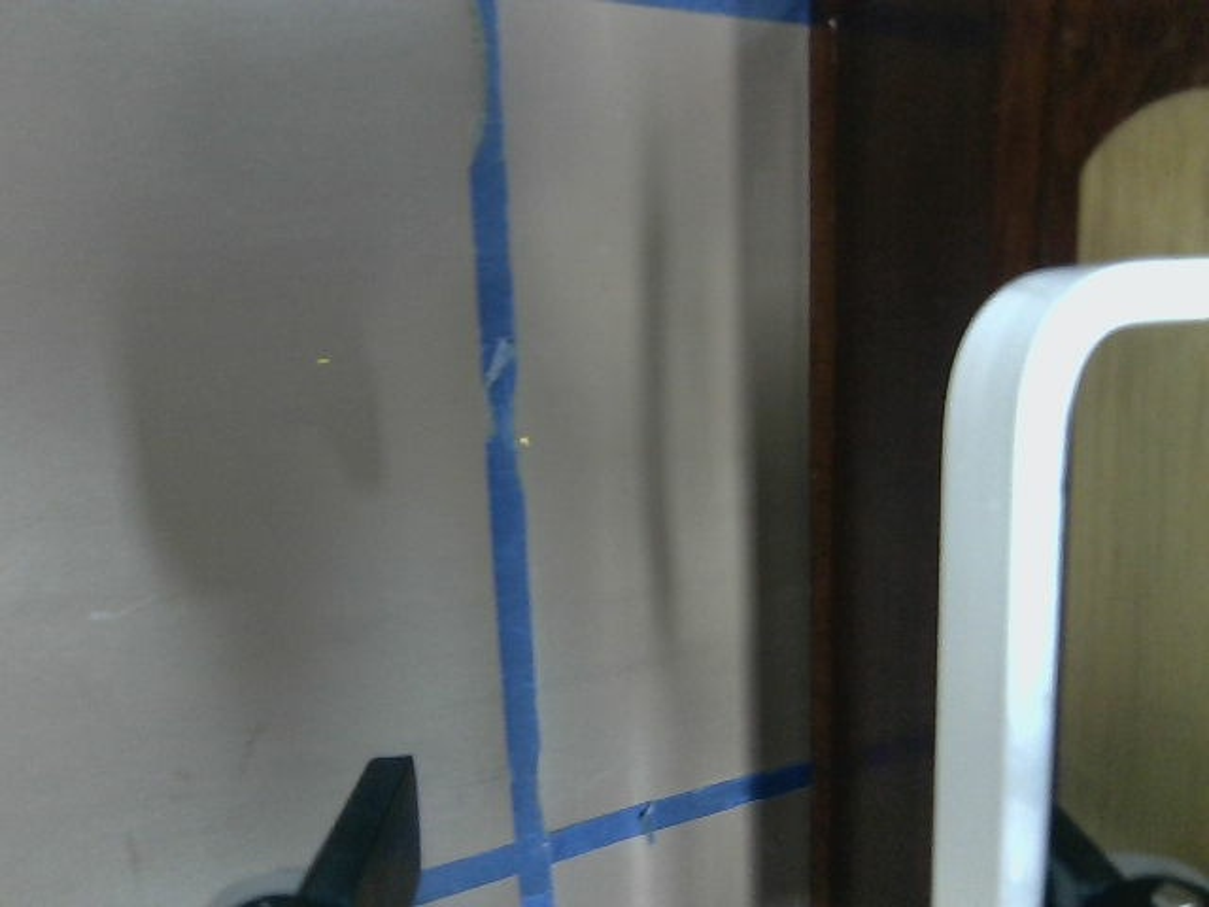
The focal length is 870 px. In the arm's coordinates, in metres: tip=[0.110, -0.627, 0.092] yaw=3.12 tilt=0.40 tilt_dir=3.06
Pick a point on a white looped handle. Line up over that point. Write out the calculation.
White looped handle: pixel (1002, 567)
Going straight down, the gripper lands at: (518, 616)
Offset right in the picture ≈ 0.041 m
Offset up in the picture ≈ 0.042 m
Picture right, in the arm's axes = (cos(yaw), sin(yaw)) = (cos(3.12), sin(3.12)) = (-1.000, 0.022)
Picture up, in the arm's axes = (-sin(yaw), cos(yaw)) = (-0.022, -1.000)
Move = offset right × picture right + offset up × picture up = 0.041 × (-1.000, 0.022) + 0.042 × (-0.022, -1.000) = (-0.042, -0.041) m
Goal = tip + move = (0.110, -0.627) + (-0.042, -0.041) = (0.068, -0.668) m
Distance to move = √((-0.042)² + (-0.041)²) = 0.059 m
Lined up before moving (within 0.02 m)? 0.059 ≥ 0.02, so no
